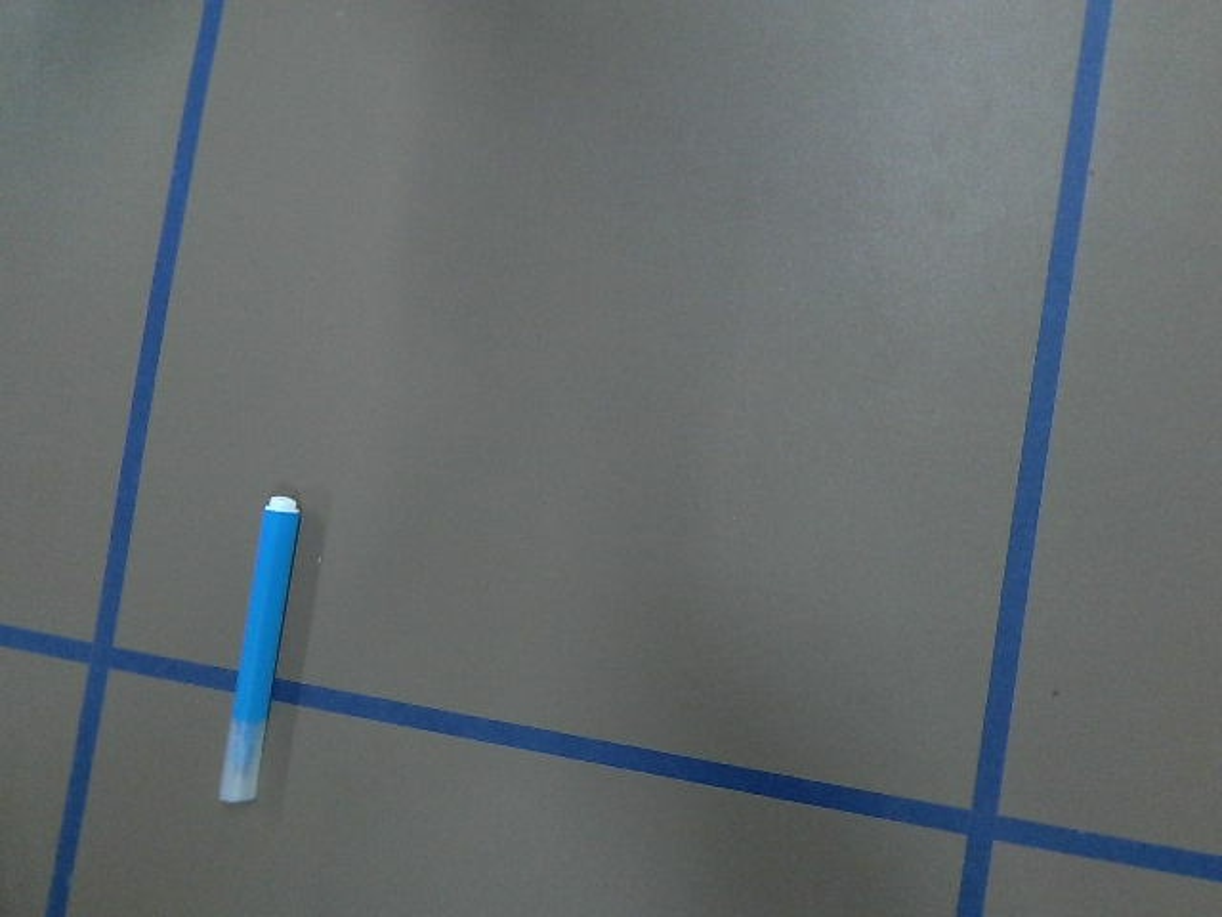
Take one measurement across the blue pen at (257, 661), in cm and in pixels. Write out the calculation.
Real size ≈ 13.5 cm
Endpoints: (236, 801), (284, 497)
Size in pixels = √((284 − 236)² + (801 − 497)²) = 308 px
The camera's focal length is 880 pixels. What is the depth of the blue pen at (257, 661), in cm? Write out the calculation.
Depth = focal length × real size / size in pixels = 880 × 13.5 / 308 = 38.6 cm
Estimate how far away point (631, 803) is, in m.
0.374
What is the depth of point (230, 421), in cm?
40.9
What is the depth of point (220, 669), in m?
0.401
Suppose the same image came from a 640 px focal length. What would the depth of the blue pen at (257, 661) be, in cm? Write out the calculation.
Depth = focal length × real size / size in pixels = 640 × 13.5 / 308 = 28.1 cm
